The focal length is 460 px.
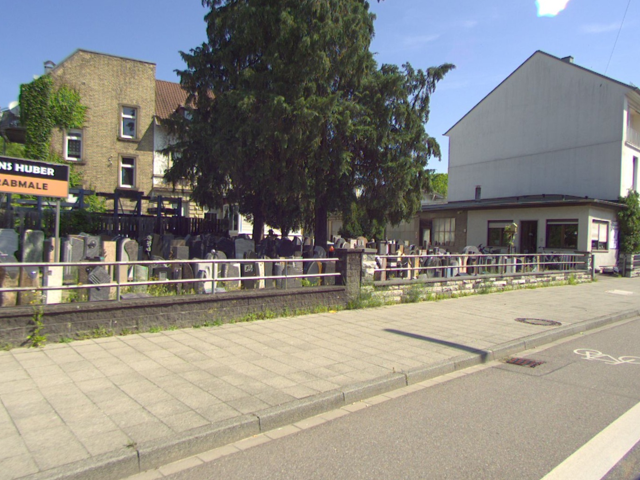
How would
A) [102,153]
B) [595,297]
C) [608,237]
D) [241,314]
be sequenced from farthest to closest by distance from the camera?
[102,153] > [608,237] > [595,297] > [241,314]

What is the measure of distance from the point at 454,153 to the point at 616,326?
29659 mm

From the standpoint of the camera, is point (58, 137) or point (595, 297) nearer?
point (595, 297)

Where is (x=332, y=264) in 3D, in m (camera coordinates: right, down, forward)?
(0.22, 0.44, 8.65)

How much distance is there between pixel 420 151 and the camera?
1442 centimetres

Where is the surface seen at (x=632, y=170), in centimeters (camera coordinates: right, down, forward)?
(1856, -397, 2899)

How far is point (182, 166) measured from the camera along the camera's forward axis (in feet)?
53.9

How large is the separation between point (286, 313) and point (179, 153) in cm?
1139

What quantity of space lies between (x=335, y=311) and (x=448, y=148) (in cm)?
3201

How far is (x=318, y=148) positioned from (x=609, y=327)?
785cm

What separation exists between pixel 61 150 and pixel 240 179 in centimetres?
1940

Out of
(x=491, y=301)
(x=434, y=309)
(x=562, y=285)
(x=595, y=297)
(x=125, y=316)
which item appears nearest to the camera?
(x=125, y=316)

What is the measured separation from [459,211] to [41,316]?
2731cm

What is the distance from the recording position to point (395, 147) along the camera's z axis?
45.9 ft

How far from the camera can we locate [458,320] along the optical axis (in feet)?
27.6

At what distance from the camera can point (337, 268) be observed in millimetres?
8745

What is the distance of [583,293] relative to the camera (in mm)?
13716

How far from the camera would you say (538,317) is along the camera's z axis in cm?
902

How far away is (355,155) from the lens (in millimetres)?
15033

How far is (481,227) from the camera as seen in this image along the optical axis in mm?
29017

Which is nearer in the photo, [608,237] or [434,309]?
[434,309]

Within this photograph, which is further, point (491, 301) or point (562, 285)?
point (562, 285)

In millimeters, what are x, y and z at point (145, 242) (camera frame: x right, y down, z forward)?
(-5429, 90, 13917)
